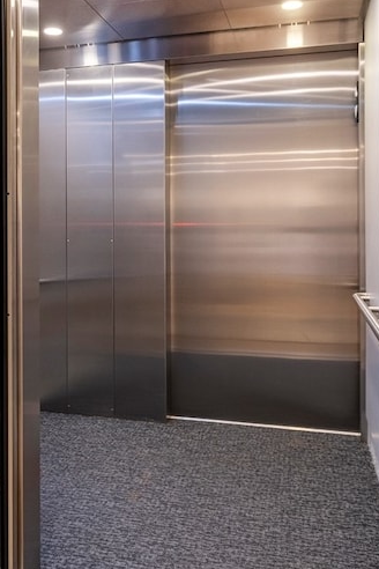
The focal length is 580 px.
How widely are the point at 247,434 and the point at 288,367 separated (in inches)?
20.5

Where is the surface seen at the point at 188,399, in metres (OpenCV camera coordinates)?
(-0.02, 0.81, 4.26)

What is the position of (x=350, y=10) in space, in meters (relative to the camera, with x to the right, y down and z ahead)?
(0.97, -1.65, 3.47)

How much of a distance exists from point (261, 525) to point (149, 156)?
7.91 ft

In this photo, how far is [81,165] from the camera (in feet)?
13.6

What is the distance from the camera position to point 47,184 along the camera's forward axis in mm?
4214

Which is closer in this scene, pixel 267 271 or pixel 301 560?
pixel 301 560

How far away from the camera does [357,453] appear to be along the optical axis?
3.66 meters

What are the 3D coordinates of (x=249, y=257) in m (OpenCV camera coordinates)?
(0.40, -0.20, 4.07)

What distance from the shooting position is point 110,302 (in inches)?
165

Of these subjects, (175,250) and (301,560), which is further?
(175,250)

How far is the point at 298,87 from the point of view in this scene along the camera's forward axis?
3.84 metres

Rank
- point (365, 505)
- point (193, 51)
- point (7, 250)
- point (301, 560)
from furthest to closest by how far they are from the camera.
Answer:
point (193, 51) → point (365, 505) → point (301, 560) → point (7, 250)

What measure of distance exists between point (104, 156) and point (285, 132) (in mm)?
1273

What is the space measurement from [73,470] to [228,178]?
2.12m

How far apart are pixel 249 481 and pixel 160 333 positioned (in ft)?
4.18

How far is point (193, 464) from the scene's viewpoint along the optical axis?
3.41 metres

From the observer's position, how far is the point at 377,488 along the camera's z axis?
3.15 m

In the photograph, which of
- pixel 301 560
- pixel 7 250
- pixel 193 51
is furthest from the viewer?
pixel 193 51

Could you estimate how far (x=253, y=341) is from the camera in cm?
413

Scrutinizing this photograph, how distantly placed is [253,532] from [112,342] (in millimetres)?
1885

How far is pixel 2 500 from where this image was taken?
1872mm
